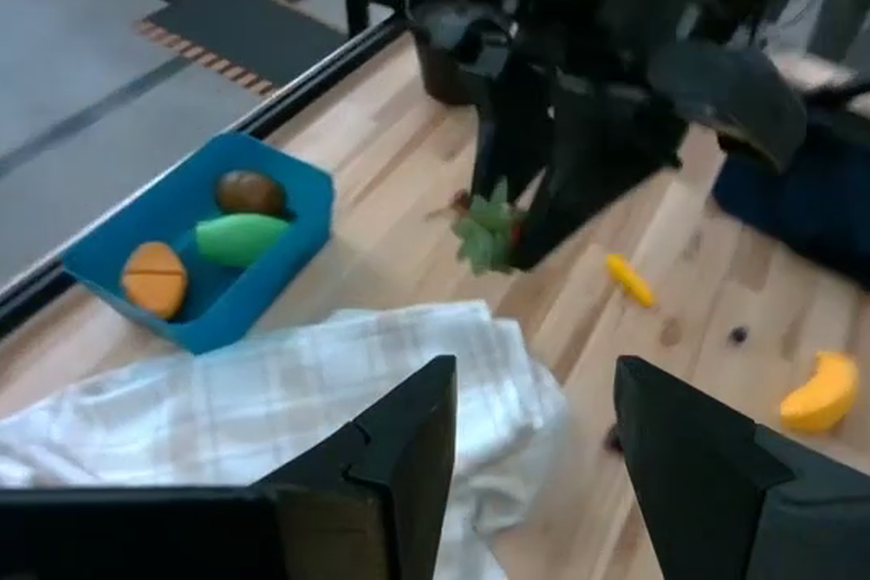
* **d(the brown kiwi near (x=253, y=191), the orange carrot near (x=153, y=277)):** 11.1cm
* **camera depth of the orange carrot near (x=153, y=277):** 42.3cm
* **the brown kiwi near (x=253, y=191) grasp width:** 3.8cm
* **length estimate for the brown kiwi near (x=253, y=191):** 5.7cm
